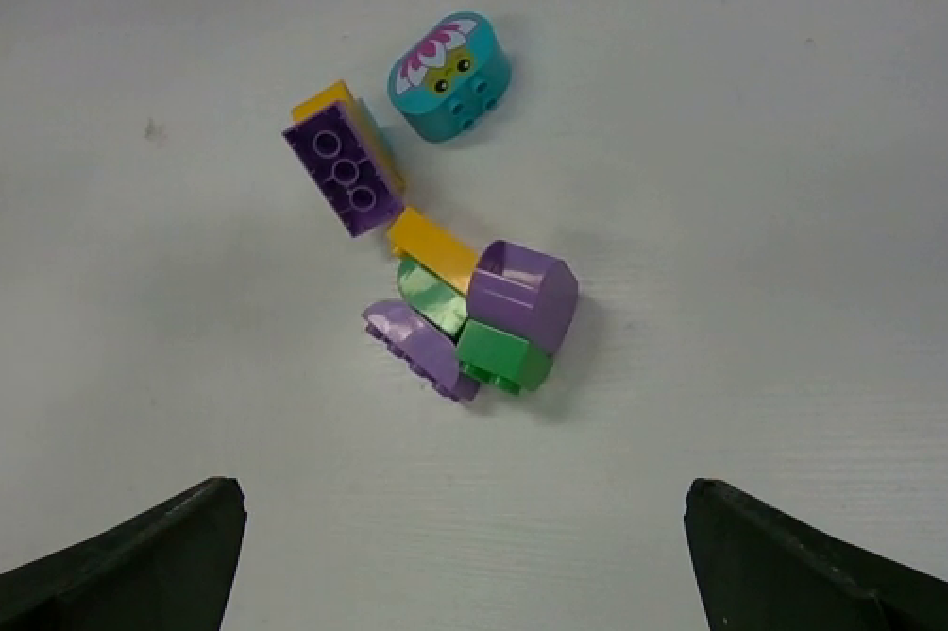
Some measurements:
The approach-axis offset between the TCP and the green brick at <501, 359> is 5.5 inches.
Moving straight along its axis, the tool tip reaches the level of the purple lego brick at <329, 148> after 9.7 inches.
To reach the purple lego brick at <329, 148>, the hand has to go left.
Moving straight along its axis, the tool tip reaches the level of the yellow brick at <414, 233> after 8.5 inches.
